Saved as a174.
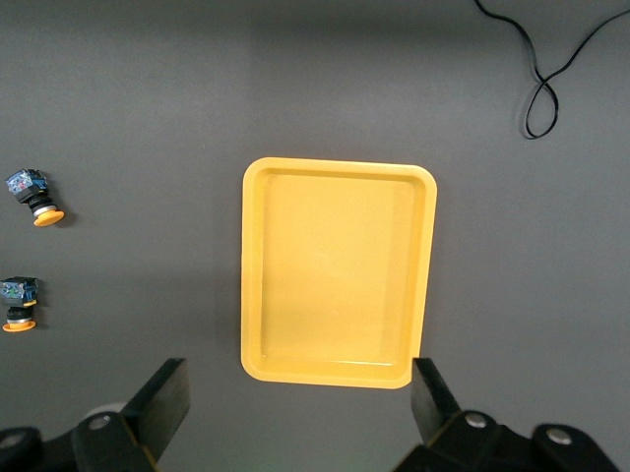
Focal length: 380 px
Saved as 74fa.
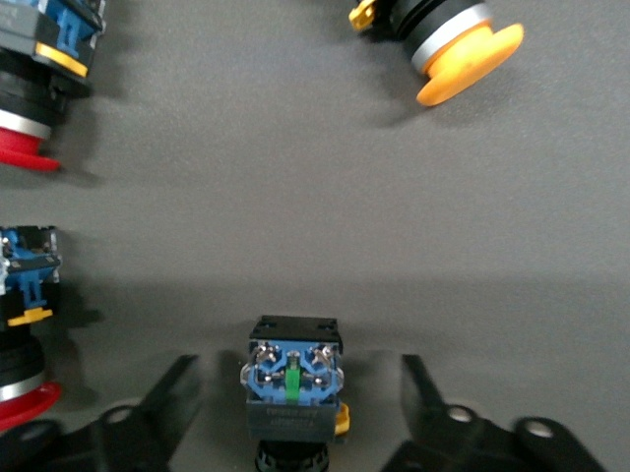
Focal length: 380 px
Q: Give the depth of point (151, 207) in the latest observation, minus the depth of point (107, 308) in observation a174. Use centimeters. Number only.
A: -43.9
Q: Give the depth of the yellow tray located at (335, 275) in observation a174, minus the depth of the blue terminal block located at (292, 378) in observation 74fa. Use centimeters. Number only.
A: 43.7
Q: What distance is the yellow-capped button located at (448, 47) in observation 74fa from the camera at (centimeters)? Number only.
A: 12.6
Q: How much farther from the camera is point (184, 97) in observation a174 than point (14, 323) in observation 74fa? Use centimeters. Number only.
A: 39.6
